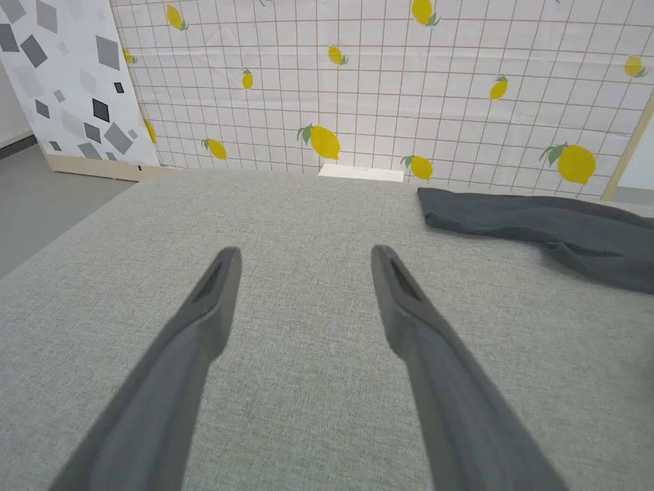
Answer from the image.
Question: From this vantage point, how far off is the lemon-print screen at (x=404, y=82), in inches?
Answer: 30.9 inches

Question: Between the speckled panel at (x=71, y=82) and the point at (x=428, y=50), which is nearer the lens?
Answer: The point at (x=428, y=50)

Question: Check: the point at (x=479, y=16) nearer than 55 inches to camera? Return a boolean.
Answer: True

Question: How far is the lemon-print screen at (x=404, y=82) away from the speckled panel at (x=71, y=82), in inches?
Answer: 40.2 inches

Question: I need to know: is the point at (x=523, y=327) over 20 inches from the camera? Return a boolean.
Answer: False

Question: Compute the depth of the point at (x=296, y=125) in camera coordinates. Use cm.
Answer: 90.1 centimeters

